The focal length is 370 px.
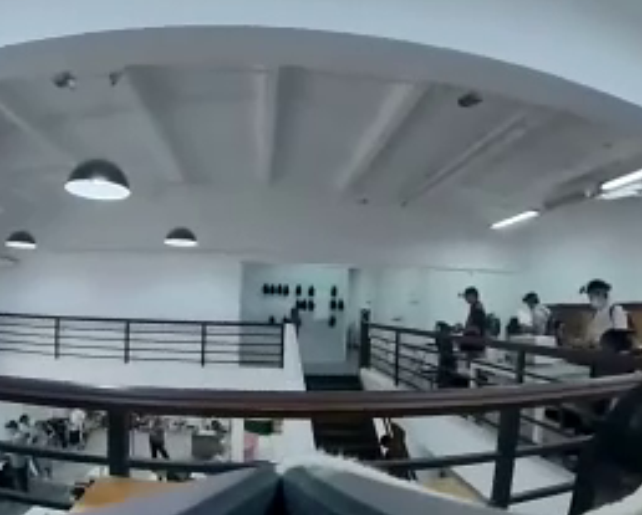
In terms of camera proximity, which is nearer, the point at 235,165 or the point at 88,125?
the point at 88,125

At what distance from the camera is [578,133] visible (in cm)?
424.6

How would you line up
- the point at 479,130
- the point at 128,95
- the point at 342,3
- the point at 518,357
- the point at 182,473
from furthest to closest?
the point at 479,130 > the point at 128,95 > the point at 518,357 > the point at 342,3 > the point at 182,473

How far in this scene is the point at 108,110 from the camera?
12.858 feet

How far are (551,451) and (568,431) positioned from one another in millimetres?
1762

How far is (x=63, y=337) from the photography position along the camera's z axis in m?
6.009

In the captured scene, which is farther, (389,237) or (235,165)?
(389,237)

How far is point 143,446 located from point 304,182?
6.626m

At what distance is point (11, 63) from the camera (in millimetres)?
1045

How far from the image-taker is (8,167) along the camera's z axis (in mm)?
4742

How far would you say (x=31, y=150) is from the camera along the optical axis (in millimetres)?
4377

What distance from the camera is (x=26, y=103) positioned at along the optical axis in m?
3.363

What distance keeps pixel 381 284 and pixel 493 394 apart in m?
6.746

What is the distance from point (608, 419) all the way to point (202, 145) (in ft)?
17.990

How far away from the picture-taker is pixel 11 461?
451.8cm

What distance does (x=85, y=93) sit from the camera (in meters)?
3.508

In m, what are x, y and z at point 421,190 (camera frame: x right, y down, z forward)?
(1.799, -1.206, 6.647)

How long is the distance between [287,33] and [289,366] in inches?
212.40

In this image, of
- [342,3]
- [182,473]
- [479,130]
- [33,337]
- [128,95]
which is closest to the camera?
[182,473]

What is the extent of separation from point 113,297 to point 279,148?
4121 mm

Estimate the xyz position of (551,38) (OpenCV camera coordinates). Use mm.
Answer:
(941, -893, 1323)

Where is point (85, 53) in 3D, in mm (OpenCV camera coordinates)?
(-808, -747, 1102)
